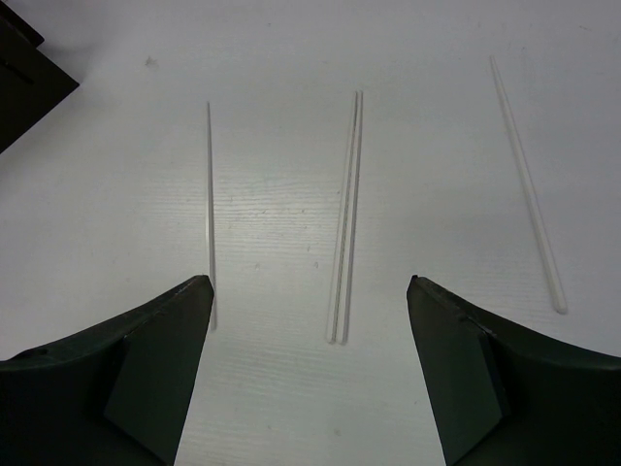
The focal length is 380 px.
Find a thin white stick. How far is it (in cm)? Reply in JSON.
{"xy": [557, 293], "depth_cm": 28.2}
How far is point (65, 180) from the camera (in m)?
0.407
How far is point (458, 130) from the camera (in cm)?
33.4
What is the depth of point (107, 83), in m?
0.432
